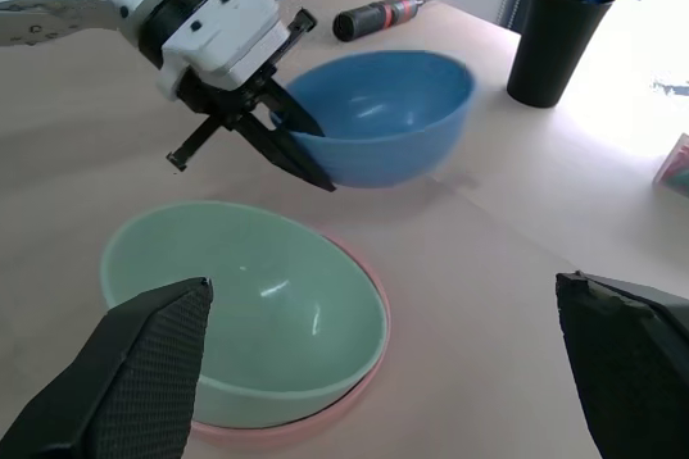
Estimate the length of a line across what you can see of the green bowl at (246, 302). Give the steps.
Physical size: about 12.7 cm
Edge pixels: (173, 205), (325, 406)
Apparent size = sqrt((325 - 173)^2 + (406 - 205)^2) = 252 px
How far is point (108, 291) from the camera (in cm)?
20.2
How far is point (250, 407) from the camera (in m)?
0.212
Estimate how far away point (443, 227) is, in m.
0.390
